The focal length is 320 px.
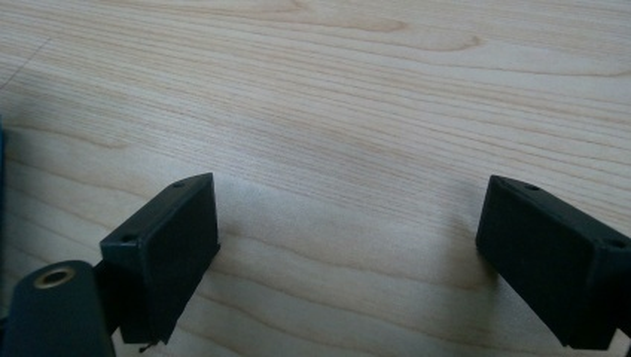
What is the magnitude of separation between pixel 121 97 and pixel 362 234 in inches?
4.24

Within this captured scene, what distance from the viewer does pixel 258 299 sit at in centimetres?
9.3

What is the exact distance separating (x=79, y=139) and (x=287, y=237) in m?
0.087

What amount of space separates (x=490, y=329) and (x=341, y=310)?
4.1 cm

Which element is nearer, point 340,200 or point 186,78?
point 340,200

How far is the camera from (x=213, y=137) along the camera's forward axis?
0.119m

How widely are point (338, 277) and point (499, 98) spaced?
0.094m

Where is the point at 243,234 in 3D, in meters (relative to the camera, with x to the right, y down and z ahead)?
(-0.023, 0.018, 0.102)

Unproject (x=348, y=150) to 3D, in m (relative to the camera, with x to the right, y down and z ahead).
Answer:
(0.012, -0.010, 0.115)

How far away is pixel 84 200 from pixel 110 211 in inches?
0.44

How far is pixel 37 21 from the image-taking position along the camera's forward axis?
0.150 metres

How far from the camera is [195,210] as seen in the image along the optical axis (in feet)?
0.252

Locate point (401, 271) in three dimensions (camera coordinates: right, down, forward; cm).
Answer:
(2.6, 2.8, 9.6)

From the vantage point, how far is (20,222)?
104mm

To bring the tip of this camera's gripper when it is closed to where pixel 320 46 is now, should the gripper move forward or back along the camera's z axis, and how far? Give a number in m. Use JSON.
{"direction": "forward", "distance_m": 0.028}

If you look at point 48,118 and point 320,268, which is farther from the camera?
point 48,118

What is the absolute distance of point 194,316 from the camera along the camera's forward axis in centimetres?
9.1

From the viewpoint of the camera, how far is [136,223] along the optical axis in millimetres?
64

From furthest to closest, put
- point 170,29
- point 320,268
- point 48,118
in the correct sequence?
1. point 170,29
2. point 48,118
3. point 320,268

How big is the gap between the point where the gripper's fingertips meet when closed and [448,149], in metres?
0.043

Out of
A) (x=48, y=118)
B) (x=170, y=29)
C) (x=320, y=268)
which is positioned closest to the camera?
(x=320, y=268)

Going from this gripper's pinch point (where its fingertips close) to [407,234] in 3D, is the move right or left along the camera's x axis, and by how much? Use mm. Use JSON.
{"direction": "right", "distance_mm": 20}

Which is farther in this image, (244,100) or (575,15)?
(575,15)

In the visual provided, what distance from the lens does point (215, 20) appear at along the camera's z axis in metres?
0.149

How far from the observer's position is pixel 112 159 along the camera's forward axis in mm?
115

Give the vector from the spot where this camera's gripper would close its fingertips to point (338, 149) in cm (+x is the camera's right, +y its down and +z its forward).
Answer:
(0.0, -1.7, 0.4)

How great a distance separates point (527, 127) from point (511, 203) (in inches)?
2.34
